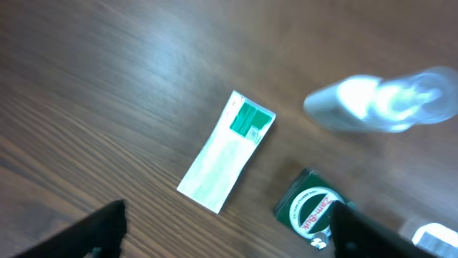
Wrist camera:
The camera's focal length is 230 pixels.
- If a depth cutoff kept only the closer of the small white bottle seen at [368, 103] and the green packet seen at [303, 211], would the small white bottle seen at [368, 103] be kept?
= yes
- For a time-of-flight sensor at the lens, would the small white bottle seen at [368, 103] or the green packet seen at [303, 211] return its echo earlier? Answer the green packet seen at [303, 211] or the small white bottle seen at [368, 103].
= the small white bottle
